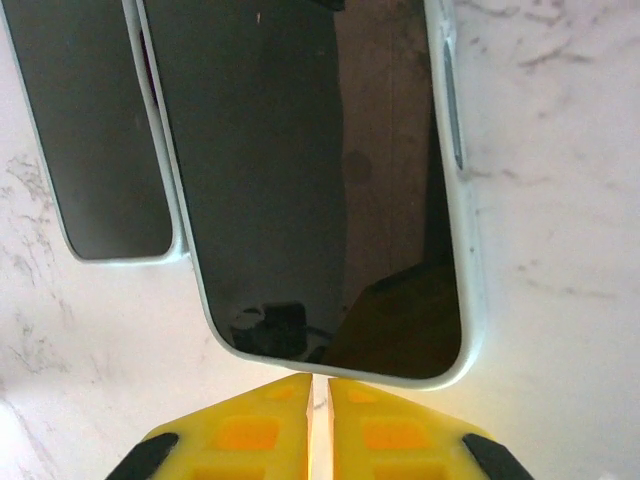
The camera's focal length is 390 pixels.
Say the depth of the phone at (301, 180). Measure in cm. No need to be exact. 8 cm
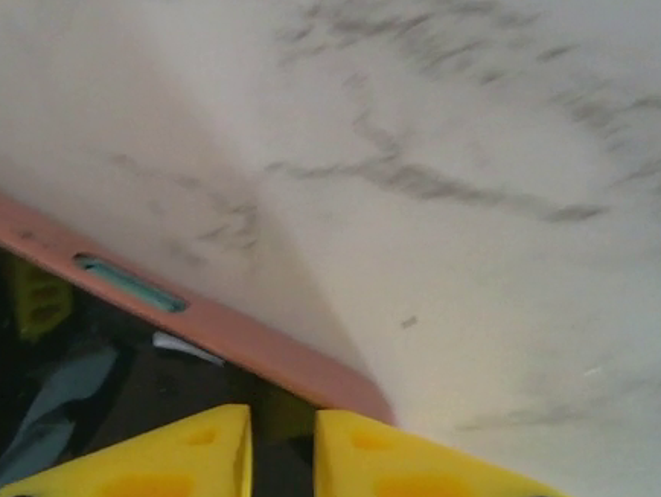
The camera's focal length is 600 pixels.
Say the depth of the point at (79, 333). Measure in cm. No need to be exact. 10 cm
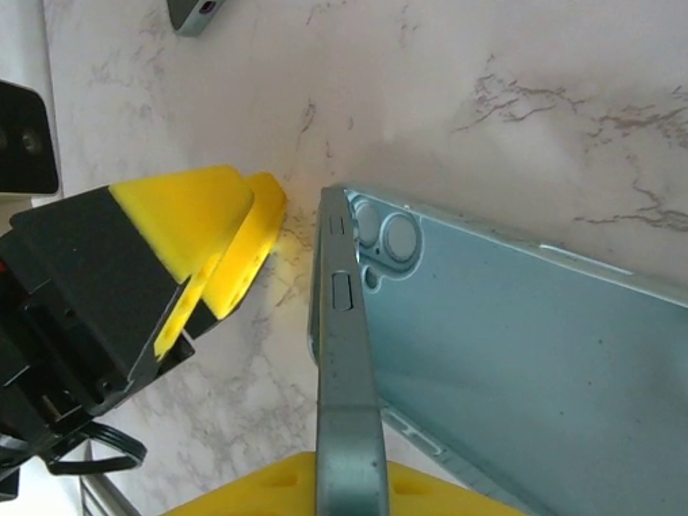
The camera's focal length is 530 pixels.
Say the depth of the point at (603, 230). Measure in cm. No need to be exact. 12 cm
